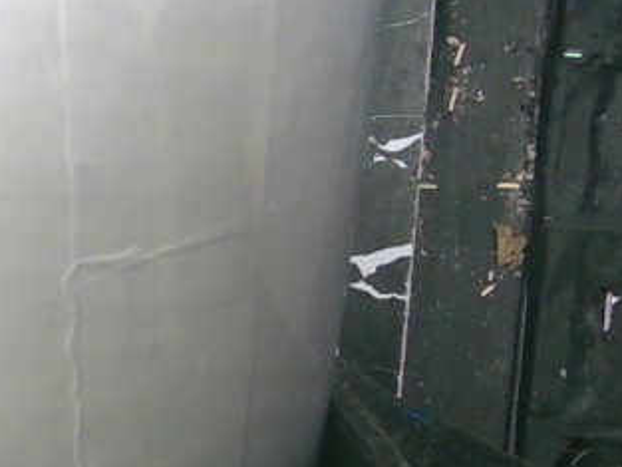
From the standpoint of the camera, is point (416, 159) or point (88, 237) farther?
point (416, 159)

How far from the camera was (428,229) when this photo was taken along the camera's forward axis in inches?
11.07

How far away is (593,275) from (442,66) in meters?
0.077

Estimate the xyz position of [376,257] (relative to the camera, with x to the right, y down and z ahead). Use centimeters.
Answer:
(1.8, 0.7, 27.5)

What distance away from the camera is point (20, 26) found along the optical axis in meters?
0.059

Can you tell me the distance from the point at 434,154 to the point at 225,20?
0.728 ft

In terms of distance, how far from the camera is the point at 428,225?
0.281 metres

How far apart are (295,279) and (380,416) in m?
0.032

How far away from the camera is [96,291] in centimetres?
6.9

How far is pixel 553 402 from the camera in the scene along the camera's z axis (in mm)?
279

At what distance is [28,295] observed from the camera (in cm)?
6.8

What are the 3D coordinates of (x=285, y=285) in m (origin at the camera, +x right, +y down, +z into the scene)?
(-0.003, 0.005, 0.079)

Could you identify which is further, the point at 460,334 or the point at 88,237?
the point at 460,334

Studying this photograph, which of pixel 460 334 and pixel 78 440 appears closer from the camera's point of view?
pixel 78 440

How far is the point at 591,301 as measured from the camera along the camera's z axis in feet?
0.917

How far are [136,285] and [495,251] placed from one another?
0.223 metres

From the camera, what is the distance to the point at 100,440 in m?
0.076

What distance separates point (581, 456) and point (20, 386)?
23.5cm

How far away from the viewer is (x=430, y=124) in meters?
0.282

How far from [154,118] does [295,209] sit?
1.6 centimetres

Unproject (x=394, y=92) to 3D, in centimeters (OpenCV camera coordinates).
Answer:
(2.3, -4.3, 27.3)
